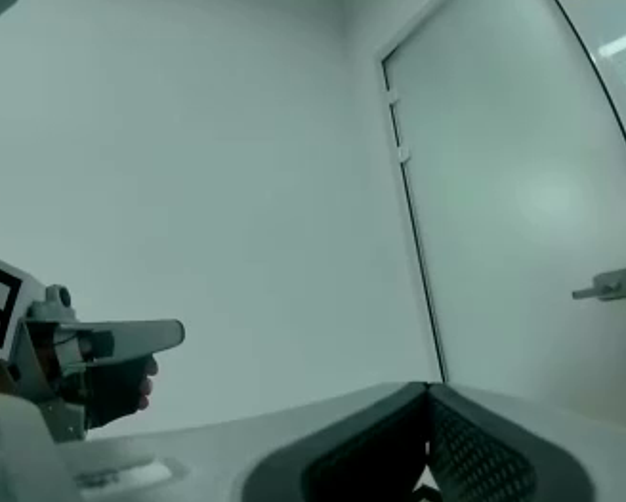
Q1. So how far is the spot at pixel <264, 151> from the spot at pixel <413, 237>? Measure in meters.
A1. 0.722 meters

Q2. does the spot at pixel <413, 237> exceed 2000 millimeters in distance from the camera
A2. nope

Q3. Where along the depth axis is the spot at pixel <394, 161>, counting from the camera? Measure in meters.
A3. 1.230 meters

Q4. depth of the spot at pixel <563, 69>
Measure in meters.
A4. 0.523 meters

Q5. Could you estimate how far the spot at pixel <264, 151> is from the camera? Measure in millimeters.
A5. 1233 millimeters

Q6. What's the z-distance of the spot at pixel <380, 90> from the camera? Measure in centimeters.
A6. 130.6 centimeters

